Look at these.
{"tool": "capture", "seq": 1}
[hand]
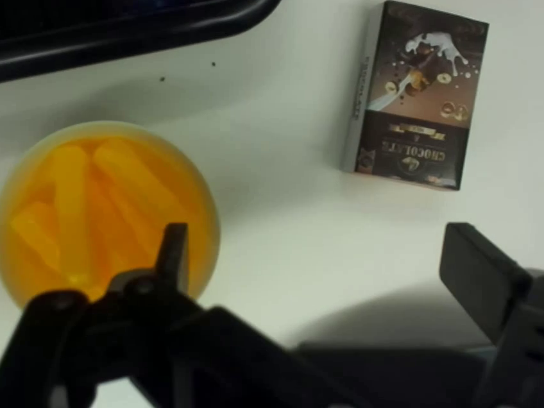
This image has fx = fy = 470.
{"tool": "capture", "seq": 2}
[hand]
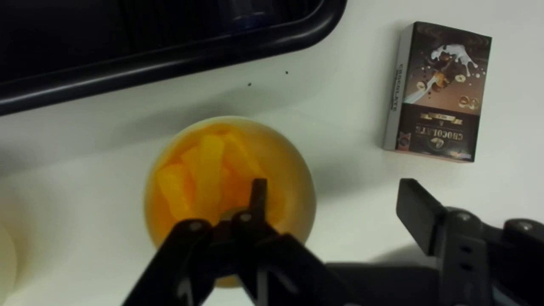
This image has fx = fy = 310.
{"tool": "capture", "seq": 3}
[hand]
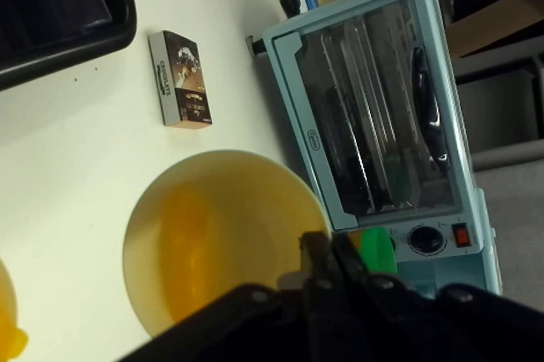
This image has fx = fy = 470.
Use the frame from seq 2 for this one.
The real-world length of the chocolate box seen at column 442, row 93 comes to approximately 3 inches.
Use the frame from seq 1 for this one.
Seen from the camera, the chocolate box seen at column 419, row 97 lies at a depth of 8 inches.
